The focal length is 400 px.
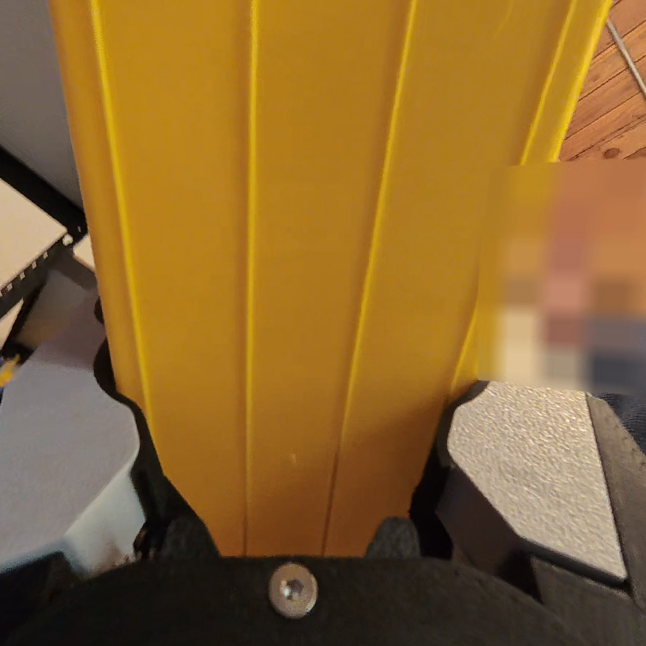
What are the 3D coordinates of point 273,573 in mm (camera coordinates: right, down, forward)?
(-7, 32, 51)

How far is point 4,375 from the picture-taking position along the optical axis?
1071 mm

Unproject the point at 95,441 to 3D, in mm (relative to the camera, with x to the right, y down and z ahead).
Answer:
(-42, 21, 70)

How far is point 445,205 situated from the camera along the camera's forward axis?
0.227 ft

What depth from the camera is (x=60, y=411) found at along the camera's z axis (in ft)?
0.247

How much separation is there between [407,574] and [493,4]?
77 millimetres

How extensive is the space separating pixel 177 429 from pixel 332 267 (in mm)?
54

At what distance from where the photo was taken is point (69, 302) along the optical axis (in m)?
1.002

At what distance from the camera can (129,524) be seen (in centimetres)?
6.7

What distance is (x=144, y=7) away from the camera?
5.2 centimetres

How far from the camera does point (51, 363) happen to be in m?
0.086

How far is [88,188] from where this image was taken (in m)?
0.063

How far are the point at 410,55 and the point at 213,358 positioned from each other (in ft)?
0.207

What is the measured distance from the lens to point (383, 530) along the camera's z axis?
60 mm

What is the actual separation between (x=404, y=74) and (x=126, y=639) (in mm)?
81

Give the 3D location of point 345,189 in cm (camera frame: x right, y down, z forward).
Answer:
(0.3, -2.3, 6.7)
